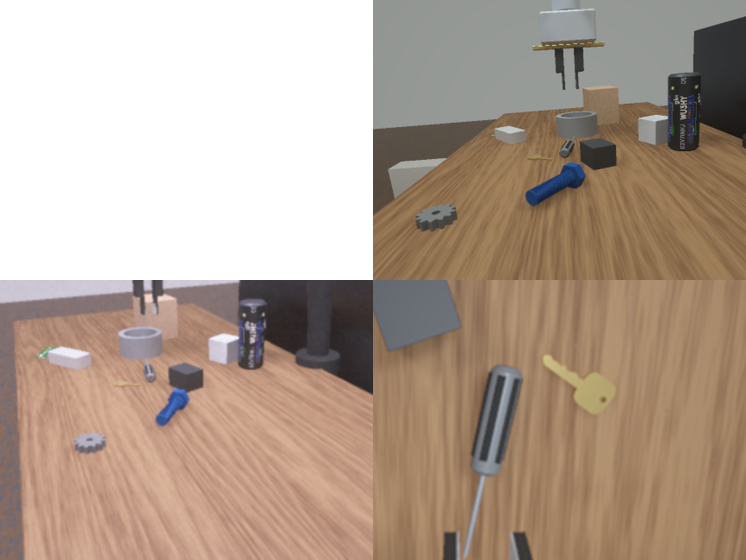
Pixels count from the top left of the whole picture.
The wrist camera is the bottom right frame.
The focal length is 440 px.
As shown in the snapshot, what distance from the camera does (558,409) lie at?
0.933 ft

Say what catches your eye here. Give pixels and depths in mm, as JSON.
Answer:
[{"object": "screwdriver", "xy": [492, 430], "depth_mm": 256}, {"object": "block", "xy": [406, 286], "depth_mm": 213}, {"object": "key", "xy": [584, 387], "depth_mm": 282}]

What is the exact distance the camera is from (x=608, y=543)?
1.030 ft

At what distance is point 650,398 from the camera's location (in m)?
0.298

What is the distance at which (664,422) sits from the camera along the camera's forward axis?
30.4 cm

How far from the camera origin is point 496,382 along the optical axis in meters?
0.252
